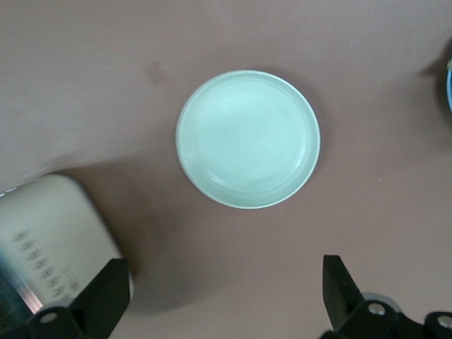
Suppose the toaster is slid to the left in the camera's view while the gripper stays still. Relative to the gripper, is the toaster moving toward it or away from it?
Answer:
Away from it
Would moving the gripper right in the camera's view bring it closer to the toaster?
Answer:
No
